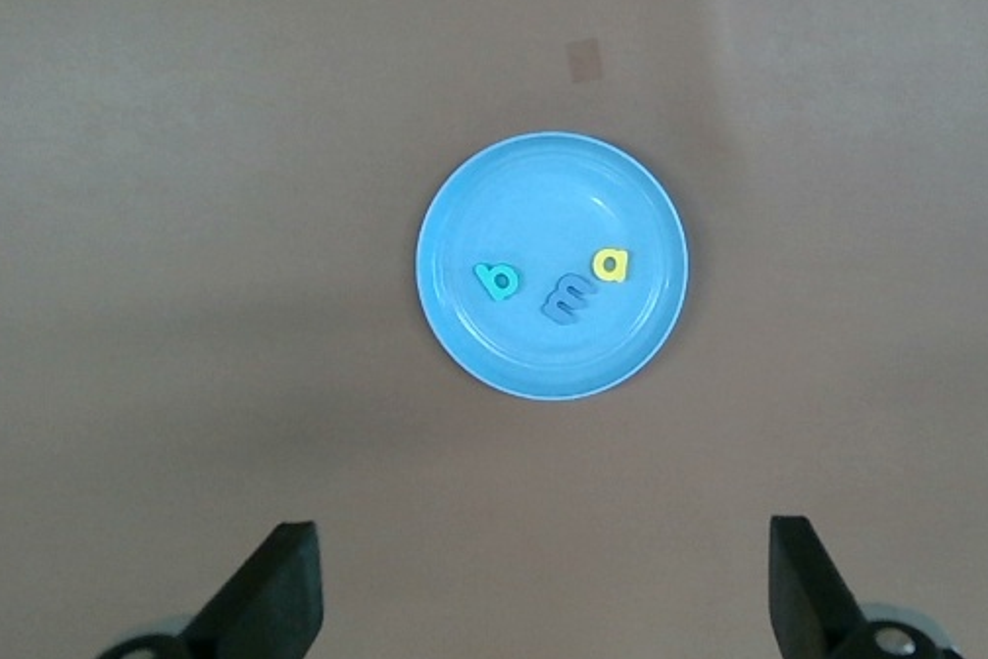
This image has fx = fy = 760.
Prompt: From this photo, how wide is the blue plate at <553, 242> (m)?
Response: Best guess: 0.199 m.

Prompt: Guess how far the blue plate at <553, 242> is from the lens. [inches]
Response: Roughly 22.6 in from the viewpoint.

